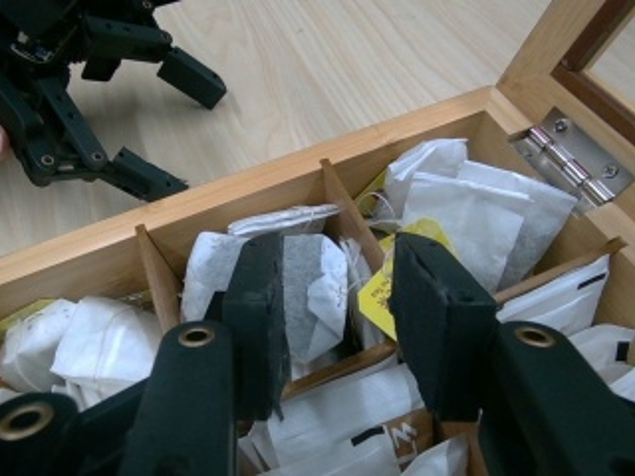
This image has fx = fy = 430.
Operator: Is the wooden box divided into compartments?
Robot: yes, it is
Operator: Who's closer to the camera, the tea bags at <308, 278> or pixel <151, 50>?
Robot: The tea bags at <308, 278>
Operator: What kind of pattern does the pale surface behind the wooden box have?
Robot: a wood grain pattern
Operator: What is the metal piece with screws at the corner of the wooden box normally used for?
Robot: letting the lid open and close
